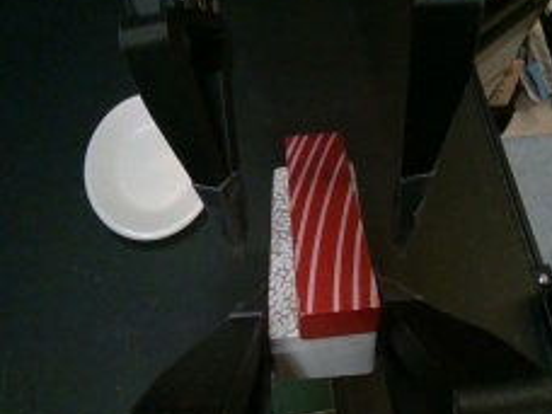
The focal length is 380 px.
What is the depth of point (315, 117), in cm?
31.4
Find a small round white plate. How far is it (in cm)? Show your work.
Pixel: (139, 187)
Opposite edges: (99, 125), (168, 236)
Span in the image = √((168 − 99)² + (236 − 125)²) = 131 px
Actual span ≈ 8.9 cm
Distance from the camera = focal length × actual span ÷ span in the image = 380 × 8.9 ÷ 131 = 25.8 cm
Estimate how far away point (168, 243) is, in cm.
26.8
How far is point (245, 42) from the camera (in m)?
0.328
